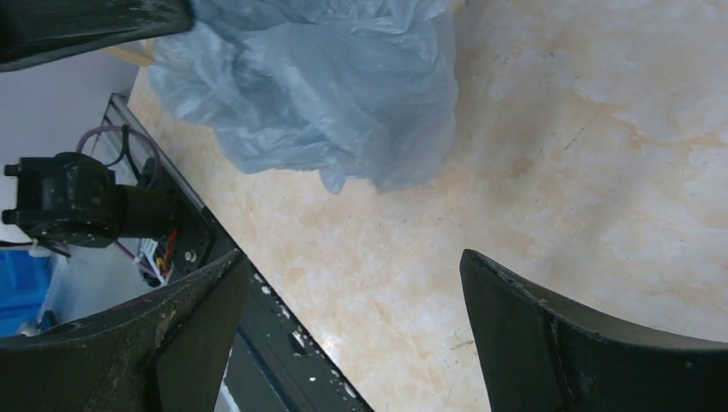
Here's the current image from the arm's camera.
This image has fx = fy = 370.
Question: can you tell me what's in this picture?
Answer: a gripper's dark fingers reach over a mottled surface with some crumpled, see-through plastic on it, and there's a black mechanical part with cables off to the left.

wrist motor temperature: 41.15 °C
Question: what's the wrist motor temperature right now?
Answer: the wrist motor is at 41.15 °C.

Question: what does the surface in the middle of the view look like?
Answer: it's a pale surface with a mottled cream and tan pattern, a bit like marble.

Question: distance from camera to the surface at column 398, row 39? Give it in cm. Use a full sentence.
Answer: The distance from the camera to the surface at column 398, row 39 is 14.7 centimetres.

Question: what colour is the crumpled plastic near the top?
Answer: it's a pale, greyish blue.

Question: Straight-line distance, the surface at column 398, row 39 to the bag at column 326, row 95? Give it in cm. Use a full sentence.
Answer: In the real scene, the surface at column 398, row 39 and the bag at column 326, row 95 are separated by 3.7 centimetres, point to point.

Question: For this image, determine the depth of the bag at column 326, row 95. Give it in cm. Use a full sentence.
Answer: The bag at column 326, row 95 has a depth from the camera of 14.2 centimetres.

